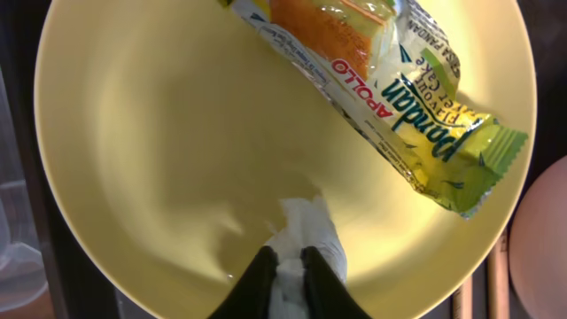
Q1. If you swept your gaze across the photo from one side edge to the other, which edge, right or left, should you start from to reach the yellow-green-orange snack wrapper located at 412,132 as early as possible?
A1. right

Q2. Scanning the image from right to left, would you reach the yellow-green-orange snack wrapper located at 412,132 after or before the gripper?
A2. before

